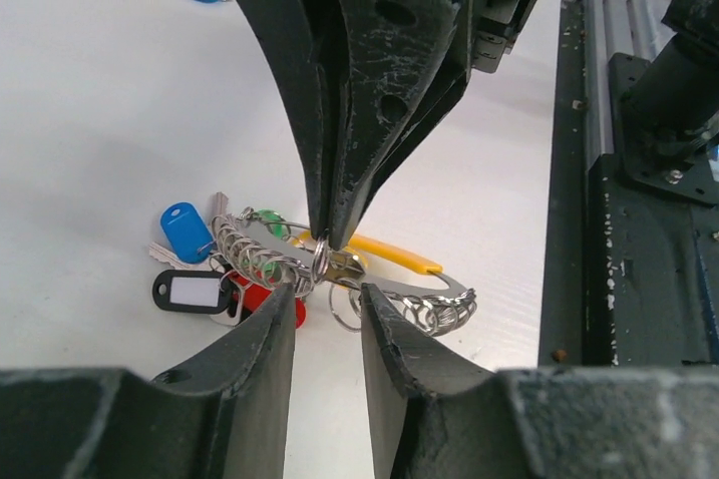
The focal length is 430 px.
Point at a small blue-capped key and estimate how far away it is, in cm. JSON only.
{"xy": [187, 230], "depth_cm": 24.1}
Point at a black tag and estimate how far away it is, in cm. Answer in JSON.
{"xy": [190, 291], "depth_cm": 22.8}
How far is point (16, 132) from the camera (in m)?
0.29
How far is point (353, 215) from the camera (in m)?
0.15
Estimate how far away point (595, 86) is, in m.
0.41
